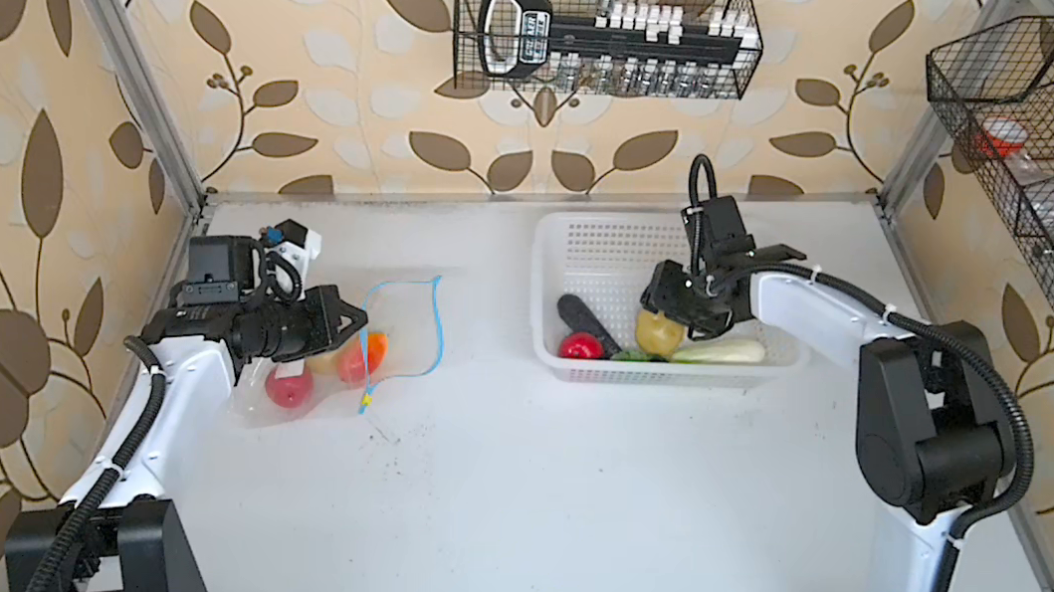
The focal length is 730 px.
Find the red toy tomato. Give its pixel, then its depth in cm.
(581, 346), 97.0 cm
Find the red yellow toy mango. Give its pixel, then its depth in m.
(364, 352), 0.847 m
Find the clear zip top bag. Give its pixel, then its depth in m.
(402, 336), 1.070 m
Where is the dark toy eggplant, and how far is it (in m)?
(578, 317), 1.026 m
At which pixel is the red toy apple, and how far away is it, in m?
(291, 391), 0.949 m
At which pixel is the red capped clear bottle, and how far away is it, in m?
(1002, 136), 0.821 m
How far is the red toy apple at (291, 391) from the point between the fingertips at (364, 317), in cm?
17.8
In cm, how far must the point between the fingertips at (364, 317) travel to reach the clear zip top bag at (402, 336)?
21.8
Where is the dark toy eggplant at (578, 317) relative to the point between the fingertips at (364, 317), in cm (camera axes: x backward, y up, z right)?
-17.1, -1.0, 26.9
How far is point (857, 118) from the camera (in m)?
1.13
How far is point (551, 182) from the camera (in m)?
1.24
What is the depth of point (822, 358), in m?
0.64
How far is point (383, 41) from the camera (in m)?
1.03
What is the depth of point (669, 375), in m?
0.95
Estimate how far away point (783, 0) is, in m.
0.99
